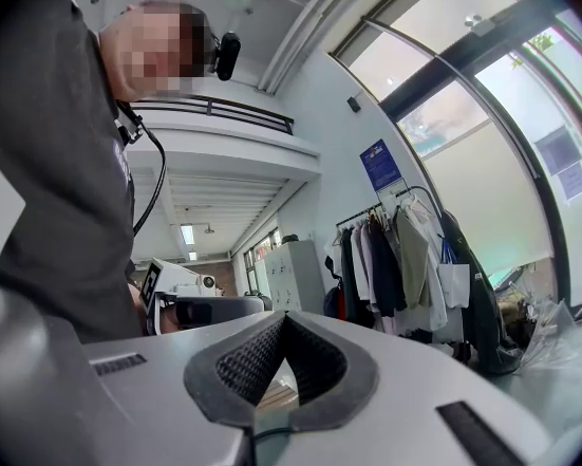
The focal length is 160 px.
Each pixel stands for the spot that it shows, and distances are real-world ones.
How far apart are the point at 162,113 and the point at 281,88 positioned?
8.599ft

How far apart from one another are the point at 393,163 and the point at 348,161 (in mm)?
552

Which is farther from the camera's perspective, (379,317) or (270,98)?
(270,98)

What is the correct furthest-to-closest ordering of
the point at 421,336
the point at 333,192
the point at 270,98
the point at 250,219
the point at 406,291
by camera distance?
1. the point at 250,219
2. the point at 270,98
3. the point at 333,192
4. the point at 421,336
5. the point at 406,291

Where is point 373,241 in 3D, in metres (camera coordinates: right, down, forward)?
(0.605, 0.061, 1.100)

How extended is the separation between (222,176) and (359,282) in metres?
2.126

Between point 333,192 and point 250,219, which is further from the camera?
point 250,219

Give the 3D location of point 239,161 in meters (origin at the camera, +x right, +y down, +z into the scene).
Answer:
(-0.543, -0.759, 1.560)

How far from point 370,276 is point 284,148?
1.717 m

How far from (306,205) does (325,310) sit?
1.489 m

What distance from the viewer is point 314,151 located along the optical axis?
2041 millimetres

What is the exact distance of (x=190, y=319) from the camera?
0.134 meters

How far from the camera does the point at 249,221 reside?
393.4cm

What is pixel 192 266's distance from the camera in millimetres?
4755

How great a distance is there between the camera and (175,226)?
2.718 metres

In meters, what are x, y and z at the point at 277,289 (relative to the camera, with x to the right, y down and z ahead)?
(-0.210, 0.862, 2.370)

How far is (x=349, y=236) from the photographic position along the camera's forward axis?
1.349 m

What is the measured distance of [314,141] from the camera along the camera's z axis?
2.149 m

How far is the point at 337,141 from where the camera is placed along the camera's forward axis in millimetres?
1797

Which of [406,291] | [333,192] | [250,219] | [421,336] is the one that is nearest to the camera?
[406,291]

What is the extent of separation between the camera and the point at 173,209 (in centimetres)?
230.3

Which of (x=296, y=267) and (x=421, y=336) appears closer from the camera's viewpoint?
(x=421, y=336)

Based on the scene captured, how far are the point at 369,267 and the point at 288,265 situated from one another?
3.867ft
